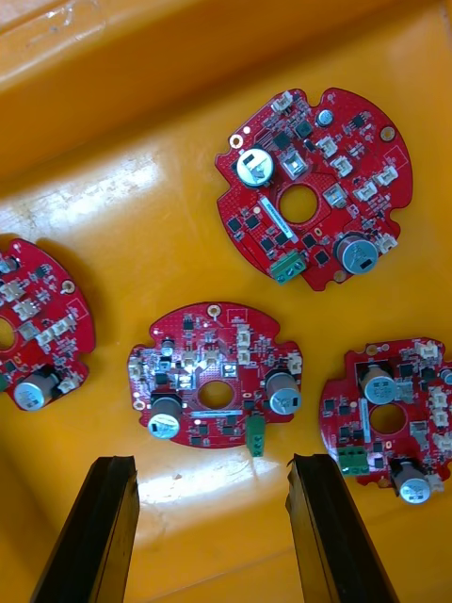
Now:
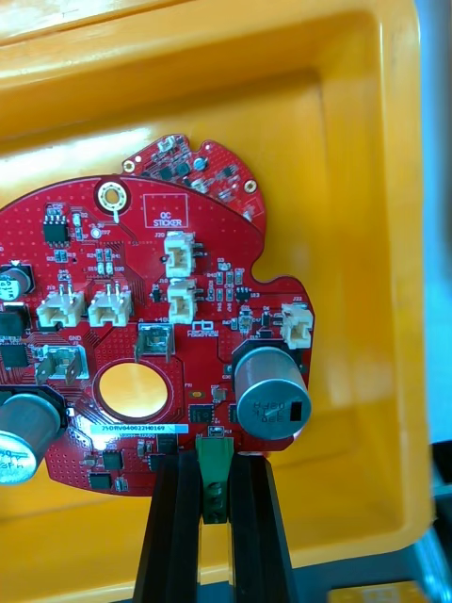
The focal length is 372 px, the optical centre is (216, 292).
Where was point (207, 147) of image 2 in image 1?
[330, 97]
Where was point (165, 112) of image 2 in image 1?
[268, 71]
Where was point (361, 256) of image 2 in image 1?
out of view
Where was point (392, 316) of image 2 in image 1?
out of view
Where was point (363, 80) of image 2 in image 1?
out of view
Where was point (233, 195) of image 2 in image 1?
[367, 149]
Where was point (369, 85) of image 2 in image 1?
out of view
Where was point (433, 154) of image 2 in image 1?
out of view
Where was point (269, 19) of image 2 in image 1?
out of view
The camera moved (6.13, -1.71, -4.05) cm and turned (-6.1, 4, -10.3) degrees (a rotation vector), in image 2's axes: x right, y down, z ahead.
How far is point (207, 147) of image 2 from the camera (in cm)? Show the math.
Match in image 1: (330, 97)
Lens distortion: small
Without the rotation = (330, 97) rotated by (6.1, -4, 10.3) degrees = (346, 72)
Shift in x = 346 - 207 = 139 px
Pixels from centre = 346 - 216 = 130 px
Depth = (focal length * move right - pixels from centre * move ahead) / shift = (372 * 6.13 - 130 * (-4.05)) / 139 = (2280.36 - (-526.5)) / 139 = 2806.86 / 139 = 20.2 cm
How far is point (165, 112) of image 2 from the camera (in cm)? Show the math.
Match in image 1: (268, 71)
Lens distortion: small
Without the rotation = (268, 71) rotated by (6.1, -4, 10.3) degrees = (289, 28)
Shift in x = 289 - 165 = 124 px
Pixels from centre = 289 - 216 = 73 px
Depth = (focal length * move right - pixels from centre * move ahead) / shift = (372 * 6.13 - 73 * (-4.05)) / 124 = (2280.36 - (-295.65)) / 124 = 2576.01 / 124 = 20.8 cm
